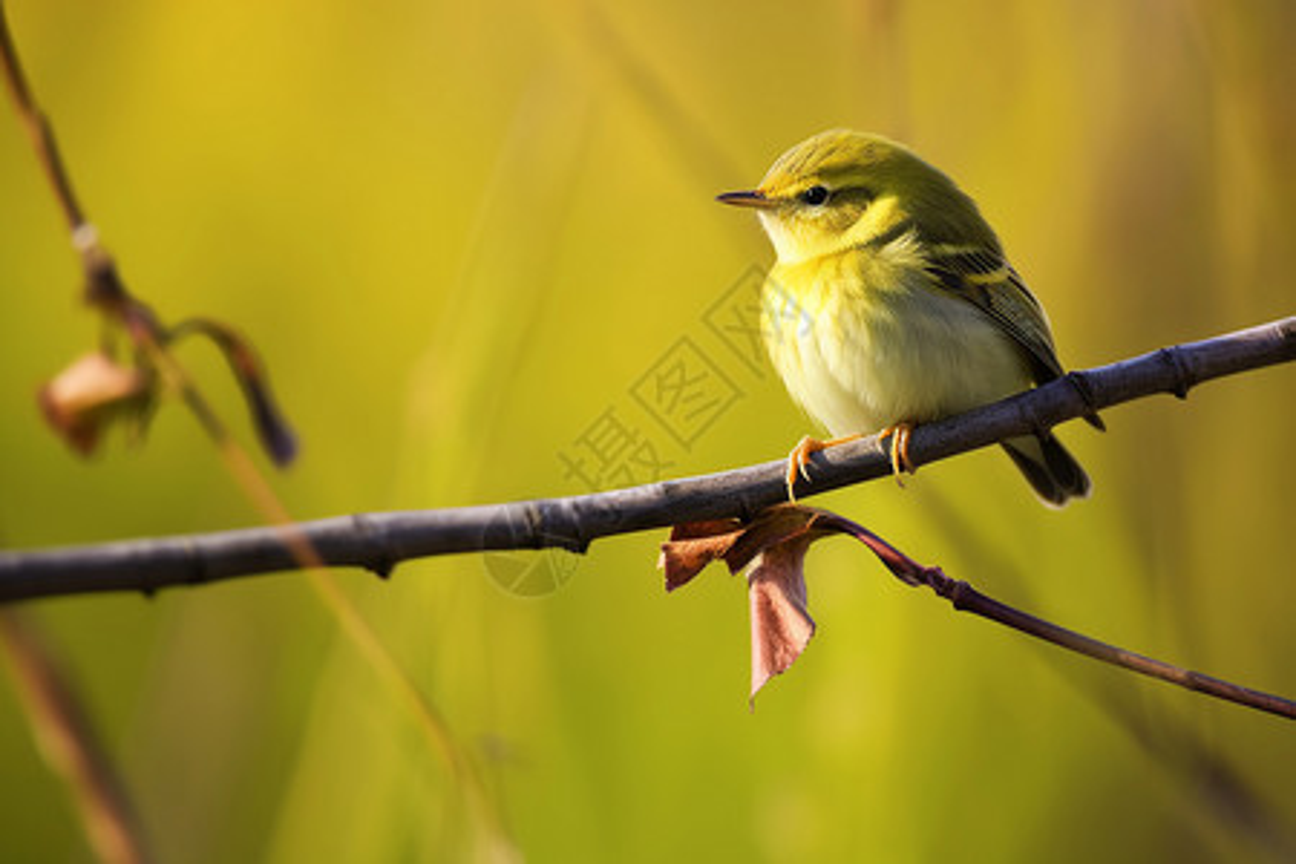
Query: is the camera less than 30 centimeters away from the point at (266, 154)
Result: no
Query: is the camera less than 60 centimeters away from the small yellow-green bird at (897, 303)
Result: yes
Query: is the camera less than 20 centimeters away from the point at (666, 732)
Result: no
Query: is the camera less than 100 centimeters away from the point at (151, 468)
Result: yes
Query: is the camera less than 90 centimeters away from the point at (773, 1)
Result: yes
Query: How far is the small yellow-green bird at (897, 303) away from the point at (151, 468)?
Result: roughly 17.5 centimeters
